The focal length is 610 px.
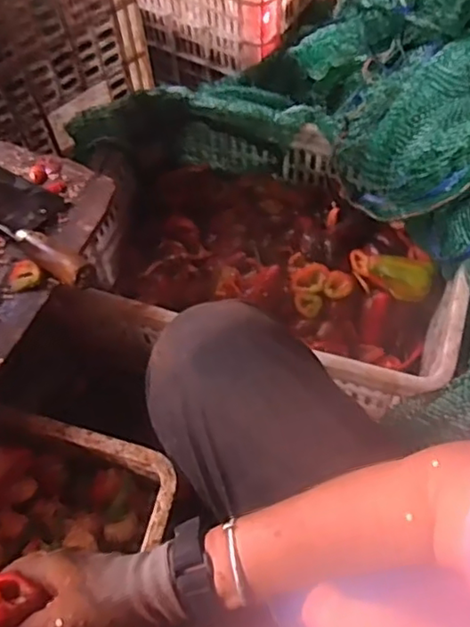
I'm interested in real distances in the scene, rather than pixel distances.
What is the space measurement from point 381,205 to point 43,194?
1.369 ft

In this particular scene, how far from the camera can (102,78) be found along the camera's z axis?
0.929 meters

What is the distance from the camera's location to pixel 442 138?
0.696 m

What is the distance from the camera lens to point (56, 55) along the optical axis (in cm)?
86.6

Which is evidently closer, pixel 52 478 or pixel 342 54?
pixel 52 478

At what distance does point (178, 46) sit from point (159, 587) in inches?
43.14

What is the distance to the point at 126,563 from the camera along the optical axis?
1.392ft

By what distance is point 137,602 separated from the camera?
406 millimetres

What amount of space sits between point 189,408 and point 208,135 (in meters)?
0.565

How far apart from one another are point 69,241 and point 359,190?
38.5cm

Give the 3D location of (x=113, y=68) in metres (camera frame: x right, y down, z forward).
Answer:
(-0.177, -0.358, 0.929)

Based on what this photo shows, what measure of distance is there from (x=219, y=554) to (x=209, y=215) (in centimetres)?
59.9

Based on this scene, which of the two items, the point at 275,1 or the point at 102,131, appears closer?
the point at 102,131

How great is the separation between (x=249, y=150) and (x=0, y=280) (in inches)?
17.33

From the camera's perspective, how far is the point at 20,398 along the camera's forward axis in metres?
0.923

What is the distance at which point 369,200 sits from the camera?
0.811 m

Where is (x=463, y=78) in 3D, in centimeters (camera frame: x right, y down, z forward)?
(26.0, -26.5, 70.0)

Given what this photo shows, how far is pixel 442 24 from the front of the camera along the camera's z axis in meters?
0.769

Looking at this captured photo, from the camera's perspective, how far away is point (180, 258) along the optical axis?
0.887m

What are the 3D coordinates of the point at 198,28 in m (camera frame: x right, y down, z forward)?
(-0.066, -0.538, 1.200)

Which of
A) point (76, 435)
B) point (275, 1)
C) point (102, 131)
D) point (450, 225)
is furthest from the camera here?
point (275, 1)

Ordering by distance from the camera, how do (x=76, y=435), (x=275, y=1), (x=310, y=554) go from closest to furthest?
(x=310, y=554), (x=76, y=435), (x=275, y=1)

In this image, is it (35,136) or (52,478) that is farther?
(35,136)
